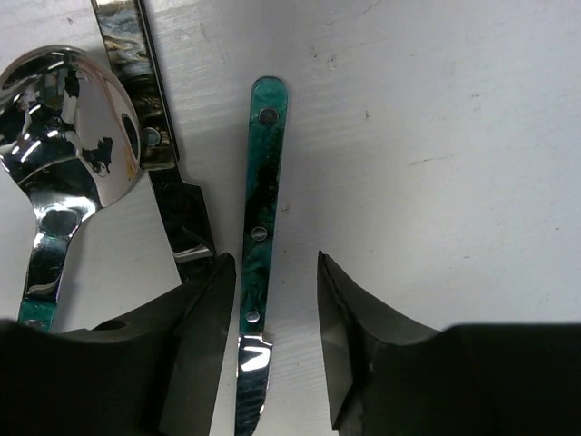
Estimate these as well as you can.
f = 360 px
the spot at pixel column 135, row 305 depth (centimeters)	16.1
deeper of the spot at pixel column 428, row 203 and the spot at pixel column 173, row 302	spot at pixel column 428, row 203
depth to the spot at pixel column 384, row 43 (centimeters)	11.6
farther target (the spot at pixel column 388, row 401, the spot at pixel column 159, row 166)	spot at pixel column 159, row 166
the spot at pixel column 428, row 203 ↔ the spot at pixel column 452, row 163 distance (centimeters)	1.9
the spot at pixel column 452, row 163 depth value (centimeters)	14.3
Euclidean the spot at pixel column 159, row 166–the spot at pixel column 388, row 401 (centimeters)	10.4
